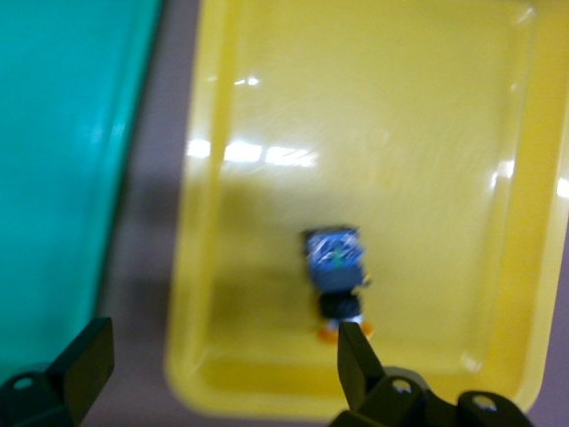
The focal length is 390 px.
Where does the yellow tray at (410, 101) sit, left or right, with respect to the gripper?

right

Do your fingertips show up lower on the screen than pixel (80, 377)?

no

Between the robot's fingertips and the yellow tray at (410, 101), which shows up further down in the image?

the robot's fingertips

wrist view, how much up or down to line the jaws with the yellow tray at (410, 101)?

0.111 m up

